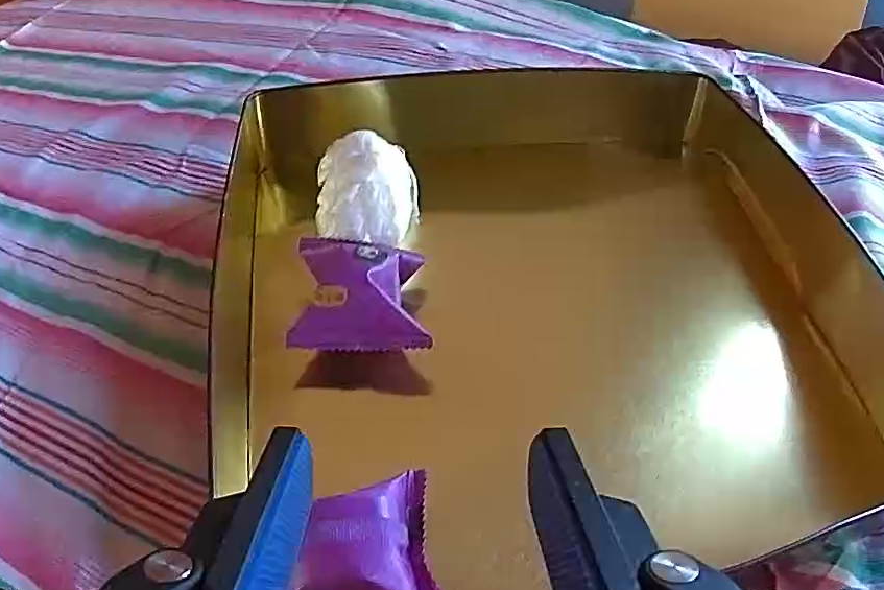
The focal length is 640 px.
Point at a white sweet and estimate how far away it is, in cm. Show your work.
Pixel: (366, 182)
Opposite edges: (318, 186), (416, 189)
Span in the image = sqrt((416 - 318)**2 + (189 - 186)**2) = 98 px
Actual span ~ 4.7 cm
Distance from the camera = focal length * actual span / span in the image = 640 * 4.7 / 98 = 30.7 cm
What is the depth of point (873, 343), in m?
0.238
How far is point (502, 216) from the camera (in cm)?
33.5
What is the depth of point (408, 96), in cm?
34.7
